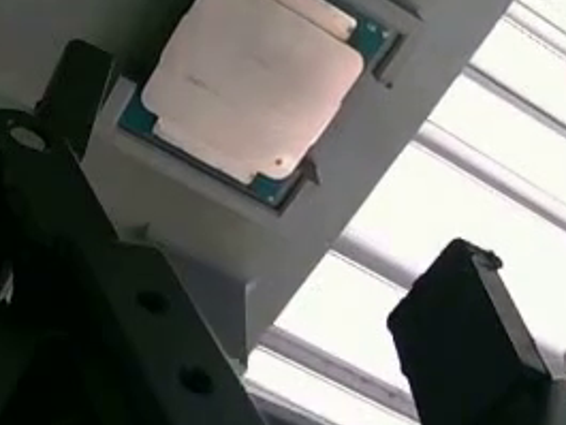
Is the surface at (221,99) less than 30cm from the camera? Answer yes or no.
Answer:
yes
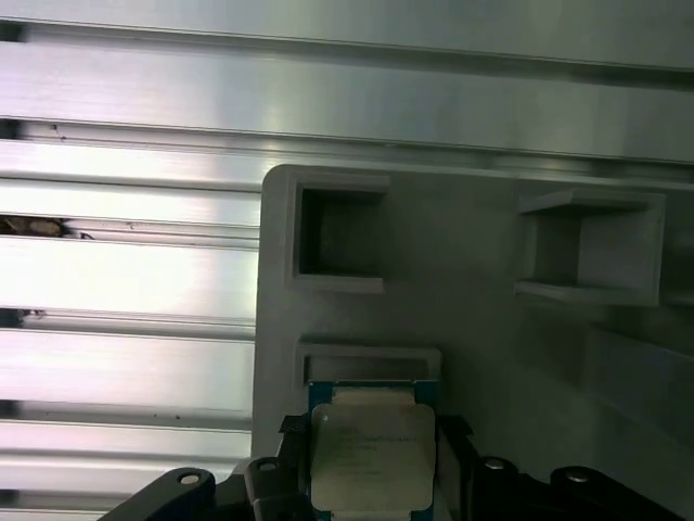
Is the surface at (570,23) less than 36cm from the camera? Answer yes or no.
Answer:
yes
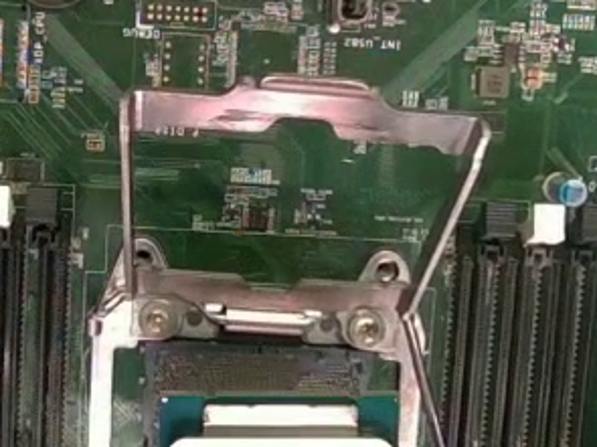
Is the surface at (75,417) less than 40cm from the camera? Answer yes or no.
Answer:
yes
